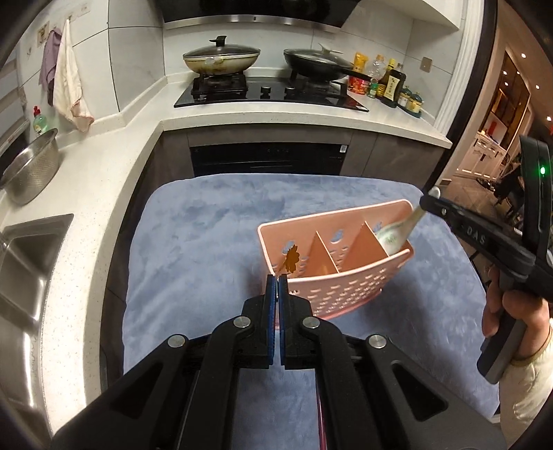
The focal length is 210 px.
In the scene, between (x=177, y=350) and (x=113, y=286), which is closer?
(x=177, y=350)

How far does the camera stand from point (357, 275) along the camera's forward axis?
17.4cm

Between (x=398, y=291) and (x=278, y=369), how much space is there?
0.739ft

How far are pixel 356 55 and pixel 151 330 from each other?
1473 millimetres

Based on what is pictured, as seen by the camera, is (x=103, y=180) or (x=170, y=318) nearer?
(x=170, y=318)

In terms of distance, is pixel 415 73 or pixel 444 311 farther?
pixel 415 73

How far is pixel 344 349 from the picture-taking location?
0.062 meters

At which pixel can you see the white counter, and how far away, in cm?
[103, 166], 37.7 cm

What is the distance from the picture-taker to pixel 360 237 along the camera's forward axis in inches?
9.69

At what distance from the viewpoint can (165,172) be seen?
0.651m

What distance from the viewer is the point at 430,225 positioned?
40.9cm

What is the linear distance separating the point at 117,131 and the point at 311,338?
0.756m

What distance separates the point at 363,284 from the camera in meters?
0.202

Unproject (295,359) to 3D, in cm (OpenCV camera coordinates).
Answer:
(0.7, 4.8, 6.6)

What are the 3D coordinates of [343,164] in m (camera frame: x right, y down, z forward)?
(0.279, -0.254, 0.841)

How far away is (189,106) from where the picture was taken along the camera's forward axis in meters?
0.609

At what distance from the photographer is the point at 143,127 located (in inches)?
19.81

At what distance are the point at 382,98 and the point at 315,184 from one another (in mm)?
919
